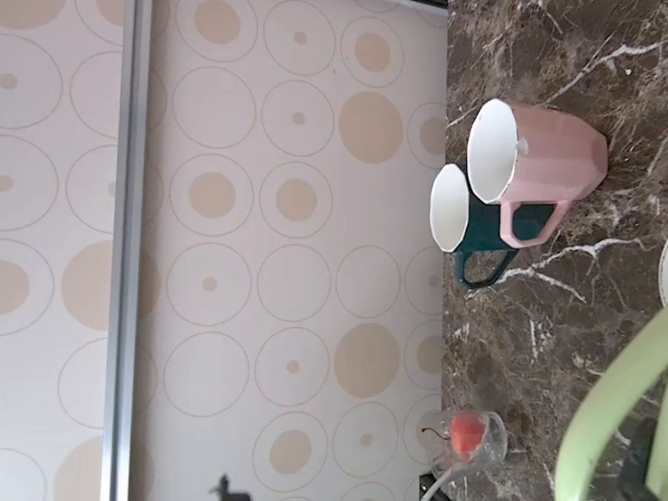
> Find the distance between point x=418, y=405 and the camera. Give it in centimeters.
81.2cm
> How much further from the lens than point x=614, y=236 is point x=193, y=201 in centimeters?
31.2cm
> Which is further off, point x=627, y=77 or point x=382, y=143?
Point x=382, y=143
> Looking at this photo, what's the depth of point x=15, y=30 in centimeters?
67.8cm
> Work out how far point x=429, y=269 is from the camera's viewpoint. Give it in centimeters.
81.4cm
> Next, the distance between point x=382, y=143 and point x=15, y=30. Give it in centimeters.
46.6cm
